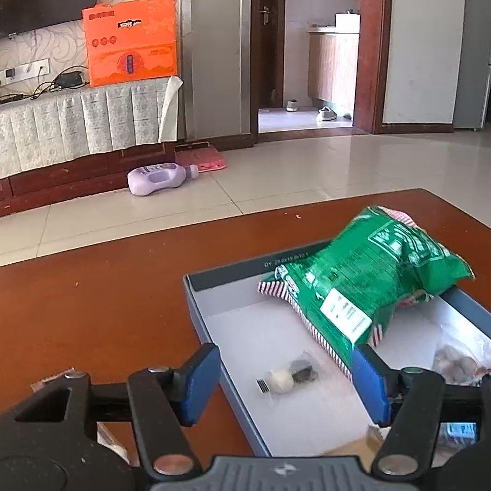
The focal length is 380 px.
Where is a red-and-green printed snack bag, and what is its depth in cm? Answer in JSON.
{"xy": [348, 289], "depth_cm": 22.3}
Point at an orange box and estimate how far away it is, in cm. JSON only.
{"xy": [131, 40], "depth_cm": 127.5}
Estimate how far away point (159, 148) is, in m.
1.62
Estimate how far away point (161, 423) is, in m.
0.07
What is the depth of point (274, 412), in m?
0.20
